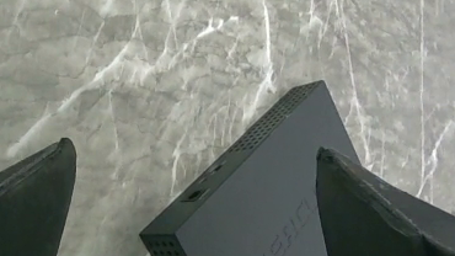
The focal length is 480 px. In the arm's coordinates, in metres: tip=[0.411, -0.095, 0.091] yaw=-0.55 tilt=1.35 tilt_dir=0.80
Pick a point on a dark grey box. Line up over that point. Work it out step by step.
Dark grey box: at (236, 249)
Where the gripper would land: (68, 188)
Offset right in the image: about 0.077 m
Offset up in the image: about -0.021 m
Image right, in the arm's axes = (cos(yaw), sin(yaw)) = (cos(-0.55), sin(-0.55)) = (0.853, -0.523)
Image up, in the arm's axes = (-sin(yaw), cos(yaw)) = (0.523, 0.853)
Move = offset right * image right + offset up * image up = 0.077 * (0.853, -0.523) + (-0.021) * (0.523, 0.853) = (0.055, -0.058) m
Goal = tip + move = (0.411, -0.095) + (0.055, -0.058) = (0.466, -0.153) m
Length of the move = sqrt(0.055^2 + (-0.058)^2) = 0.080 m
Already lined up (within 0.02 m)? 0.080 >= 0.02, so no
